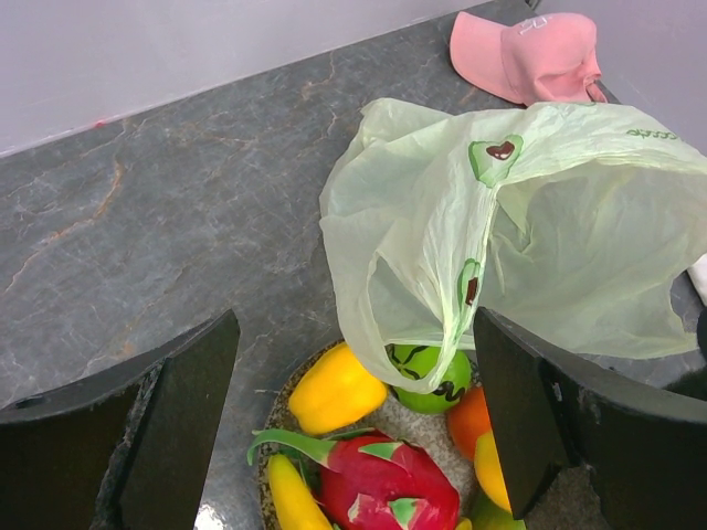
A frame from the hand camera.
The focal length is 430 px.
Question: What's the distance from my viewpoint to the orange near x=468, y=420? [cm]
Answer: 41.4 centimetres

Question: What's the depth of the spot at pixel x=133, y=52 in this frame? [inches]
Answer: 18.5 inches

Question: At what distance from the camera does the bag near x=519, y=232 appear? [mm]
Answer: 583 millimetres

